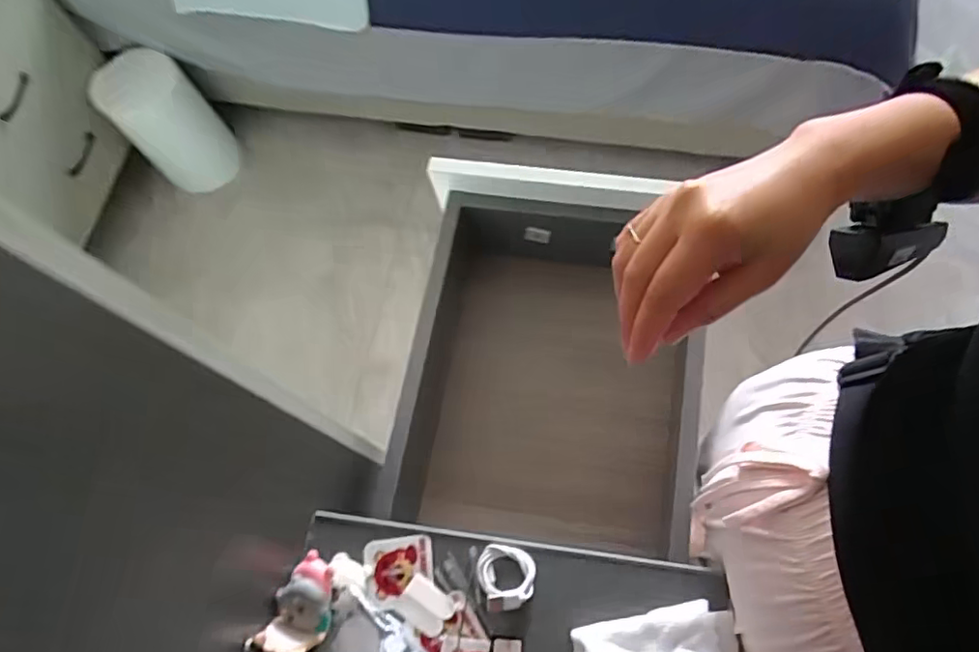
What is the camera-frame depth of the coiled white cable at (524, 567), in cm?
47.1
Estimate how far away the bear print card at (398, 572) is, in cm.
48.1
